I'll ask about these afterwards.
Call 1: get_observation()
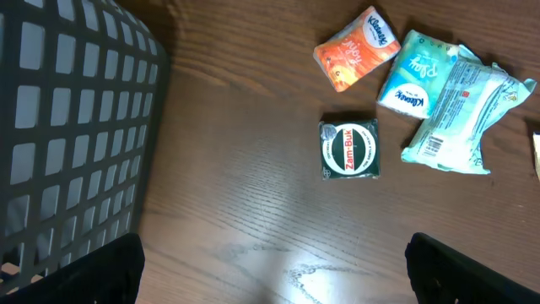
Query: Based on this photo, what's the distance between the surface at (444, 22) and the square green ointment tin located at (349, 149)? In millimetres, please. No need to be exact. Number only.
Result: 165
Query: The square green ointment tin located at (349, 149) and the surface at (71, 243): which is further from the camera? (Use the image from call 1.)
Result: square green ointment tin located at (349, 149)
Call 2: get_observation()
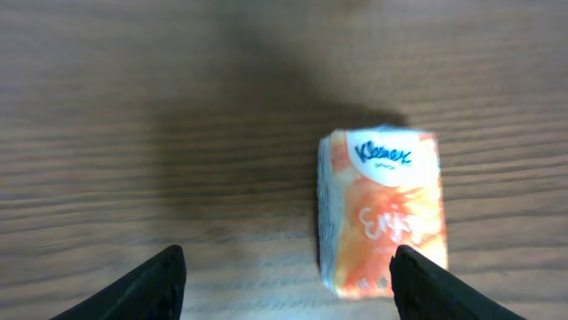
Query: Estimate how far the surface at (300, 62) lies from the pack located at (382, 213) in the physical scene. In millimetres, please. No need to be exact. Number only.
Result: 94
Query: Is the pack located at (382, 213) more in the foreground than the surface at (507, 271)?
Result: Yep
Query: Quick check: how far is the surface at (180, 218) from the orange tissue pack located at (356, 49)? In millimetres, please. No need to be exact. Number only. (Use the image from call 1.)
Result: 299
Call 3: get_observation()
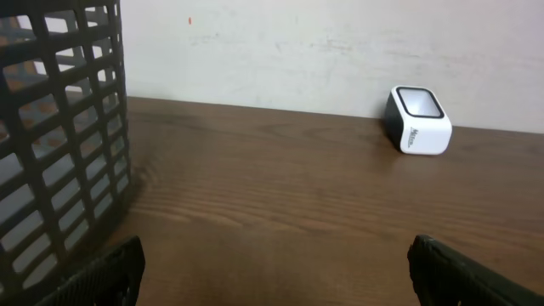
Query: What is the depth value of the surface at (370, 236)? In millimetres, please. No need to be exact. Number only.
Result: 324
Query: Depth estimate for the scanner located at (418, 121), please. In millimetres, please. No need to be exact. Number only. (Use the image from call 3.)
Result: 468
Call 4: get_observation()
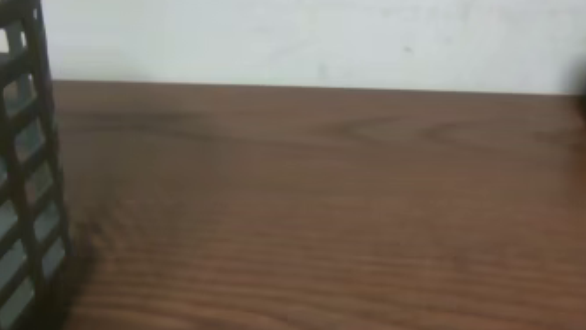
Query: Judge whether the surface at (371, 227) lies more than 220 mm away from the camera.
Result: Yep
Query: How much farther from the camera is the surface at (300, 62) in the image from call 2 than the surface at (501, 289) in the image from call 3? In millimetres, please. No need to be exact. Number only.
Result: 104
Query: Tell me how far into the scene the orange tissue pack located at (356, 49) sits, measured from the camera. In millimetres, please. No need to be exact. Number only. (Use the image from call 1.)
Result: 269
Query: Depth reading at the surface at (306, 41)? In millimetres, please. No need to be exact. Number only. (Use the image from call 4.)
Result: 600
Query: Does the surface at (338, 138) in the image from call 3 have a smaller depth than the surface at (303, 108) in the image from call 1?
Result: Nope
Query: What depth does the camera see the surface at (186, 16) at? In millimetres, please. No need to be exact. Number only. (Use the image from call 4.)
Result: 606
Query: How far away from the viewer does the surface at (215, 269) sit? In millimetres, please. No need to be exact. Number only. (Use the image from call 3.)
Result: 273
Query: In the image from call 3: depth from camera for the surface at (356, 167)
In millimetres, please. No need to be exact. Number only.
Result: 446
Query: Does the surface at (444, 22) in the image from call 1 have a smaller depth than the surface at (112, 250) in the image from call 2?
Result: Nope
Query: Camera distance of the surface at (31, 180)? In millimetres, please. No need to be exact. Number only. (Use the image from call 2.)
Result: 137
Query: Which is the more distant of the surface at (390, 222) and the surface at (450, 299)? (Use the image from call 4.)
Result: surface at (390, 222)
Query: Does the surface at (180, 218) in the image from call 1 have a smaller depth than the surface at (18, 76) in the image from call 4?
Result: Nope
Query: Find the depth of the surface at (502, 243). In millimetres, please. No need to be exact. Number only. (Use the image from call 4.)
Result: 381
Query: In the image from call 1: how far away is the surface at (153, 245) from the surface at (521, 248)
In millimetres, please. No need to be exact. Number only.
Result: 452
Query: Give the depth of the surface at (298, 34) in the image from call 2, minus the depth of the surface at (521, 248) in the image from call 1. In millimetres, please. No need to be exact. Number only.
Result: -137
